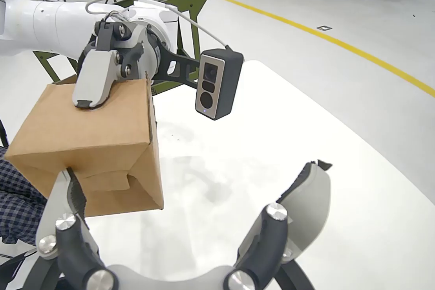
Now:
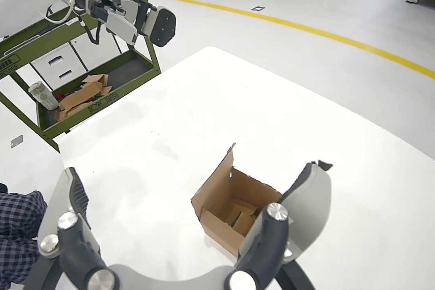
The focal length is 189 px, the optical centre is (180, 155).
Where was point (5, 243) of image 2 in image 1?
[20, 204]
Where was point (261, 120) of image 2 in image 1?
[287, 154]
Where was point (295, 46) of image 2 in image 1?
[356, 75]
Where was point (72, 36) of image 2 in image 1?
hidden
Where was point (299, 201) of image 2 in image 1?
on the gripper
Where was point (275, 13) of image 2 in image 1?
[341, 36]
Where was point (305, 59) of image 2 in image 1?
[364, 91]
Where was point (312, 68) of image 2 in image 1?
[369, 103]
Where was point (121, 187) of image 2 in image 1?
hidden
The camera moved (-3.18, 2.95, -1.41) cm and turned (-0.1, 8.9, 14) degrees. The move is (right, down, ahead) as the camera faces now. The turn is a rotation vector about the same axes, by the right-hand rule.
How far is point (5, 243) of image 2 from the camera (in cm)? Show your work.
Same point in image 1: (20, 204)
Lens distortion: too large to triangulate
Depth by eye ~ 52.9 cm
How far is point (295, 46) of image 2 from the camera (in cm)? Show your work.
Same point in image 1: (356, 75)
Lens distortion: too large to triangulate
Depth by eye ~ 146.6 cm
